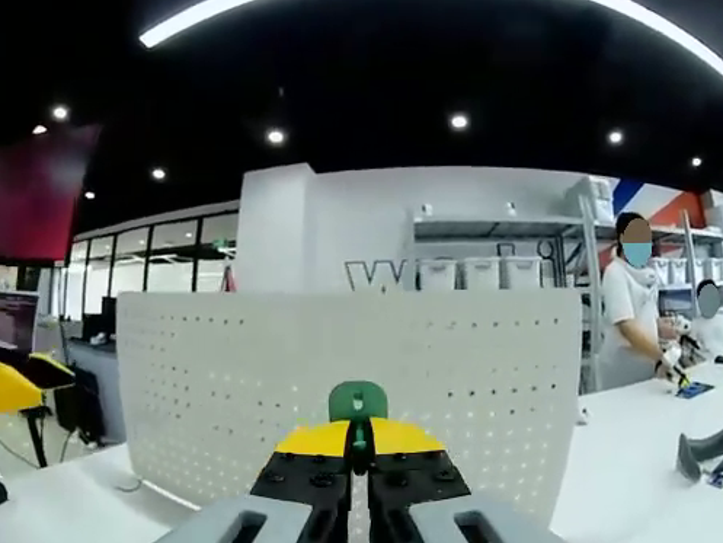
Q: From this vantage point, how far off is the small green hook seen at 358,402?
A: 5 inches from the camera.
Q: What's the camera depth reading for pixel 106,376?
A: It's about 64 inches away.
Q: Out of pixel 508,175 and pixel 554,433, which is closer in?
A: Pixel 554,433 is closer.
